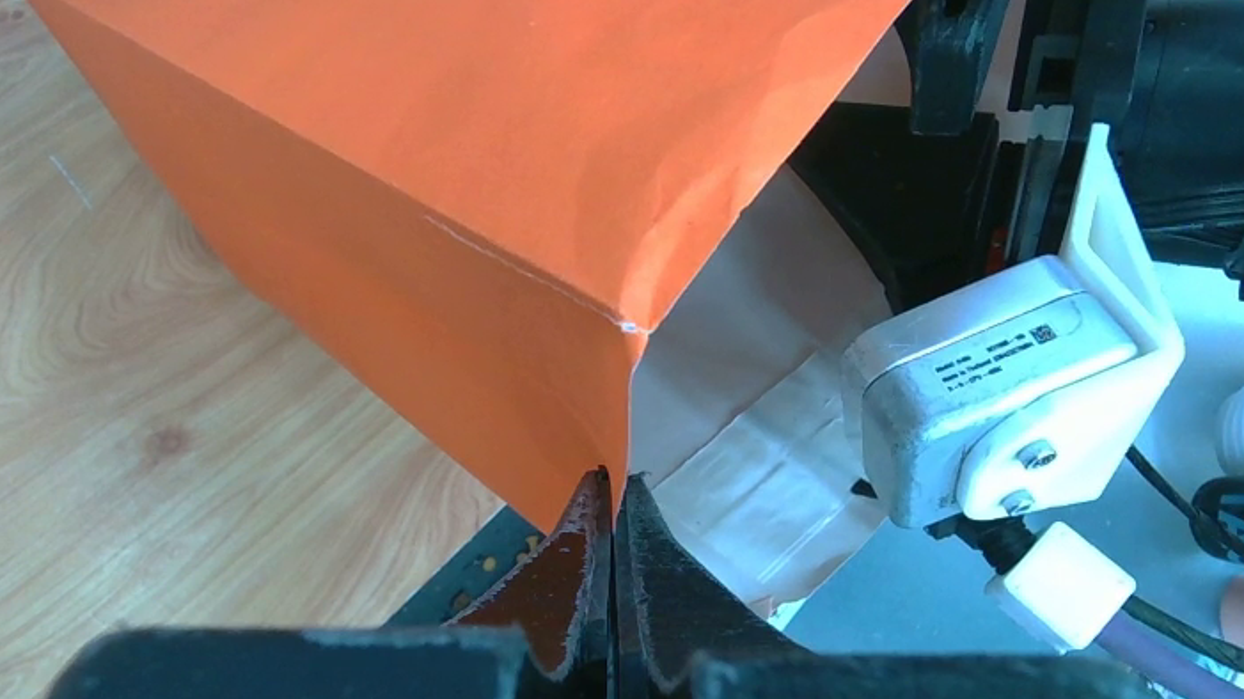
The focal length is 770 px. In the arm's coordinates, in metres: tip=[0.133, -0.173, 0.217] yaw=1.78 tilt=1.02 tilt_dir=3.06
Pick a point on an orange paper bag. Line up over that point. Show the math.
Orange paper bag: pixel (464, 146)
Spot straight below the gripper: (411, 456)
Error right in the picture ≈ -0.035 m, after correcting for the viewing angle (in raw pixels, the point is right of the landing spot)
Error up in the picture ≈ 0.055 m
Picture right, in the arm's axes = (cos(yaw), sin(yaw)) = (cos(1.78), sin(1.78)) = (-0.208, 0.978)
Picture up, in the arm's axes = (-sin(yaw), cos(yaw)) = (-0.978, -0.208)
Move = error right × picture right + error up × picture up = -0.035 × (-0.208, 0.978) + 0.055 × (-0.978, -0.208) = (-0.047, -0.046) m
Target = tip + move = (0.133, -0.173) + (-0.047, -0.046) = (0.086, -0.219) m
Length of the move = √((-0.047)² + (-0.046)²) = 0.066 m
Lined up before moving (within 0.02 m)? 0.066 ≥ 0.02, so no
